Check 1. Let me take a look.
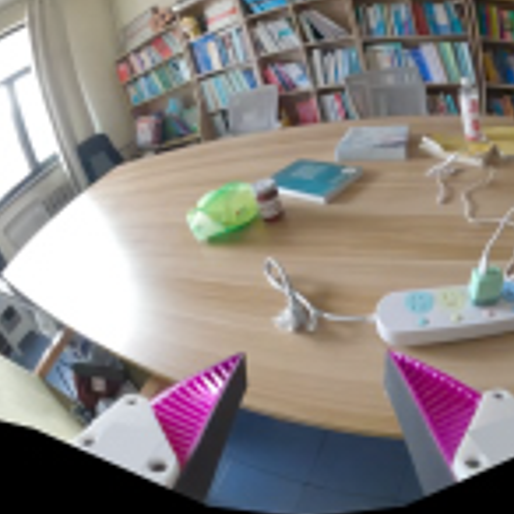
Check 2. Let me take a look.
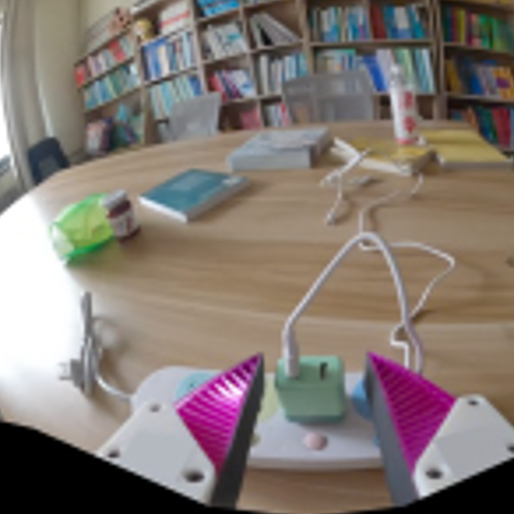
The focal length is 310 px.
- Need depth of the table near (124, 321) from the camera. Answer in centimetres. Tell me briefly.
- Maybe 37.3 cm.
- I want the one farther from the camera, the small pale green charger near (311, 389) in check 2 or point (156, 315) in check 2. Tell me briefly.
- It would be point (156, 315) in check 2.
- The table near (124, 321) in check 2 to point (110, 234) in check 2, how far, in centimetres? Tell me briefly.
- approx 27.7 cm
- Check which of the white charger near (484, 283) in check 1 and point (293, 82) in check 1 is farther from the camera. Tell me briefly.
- Point (293, 82) in check 1 is further away.
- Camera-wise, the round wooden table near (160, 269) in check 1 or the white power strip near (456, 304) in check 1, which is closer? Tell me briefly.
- The white power strip, I think.
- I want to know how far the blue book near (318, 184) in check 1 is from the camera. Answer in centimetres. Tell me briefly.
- Approximately 74.6 cm.
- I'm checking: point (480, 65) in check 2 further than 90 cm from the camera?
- yes
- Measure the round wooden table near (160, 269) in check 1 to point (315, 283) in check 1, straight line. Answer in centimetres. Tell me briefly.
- Just about 38.4 cm.
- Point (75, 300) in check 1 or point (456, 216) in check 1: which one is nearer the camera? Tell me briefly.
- Point (456, 216) in check 1 sits closer.
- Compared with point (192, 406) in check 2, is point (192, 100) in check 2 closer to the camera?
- no
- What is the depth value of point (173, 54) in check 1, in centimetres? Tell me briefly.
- Somewhere near 228.4 cm.
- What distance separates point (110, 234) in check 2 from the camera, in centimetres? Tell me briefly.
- 58.3 cm.
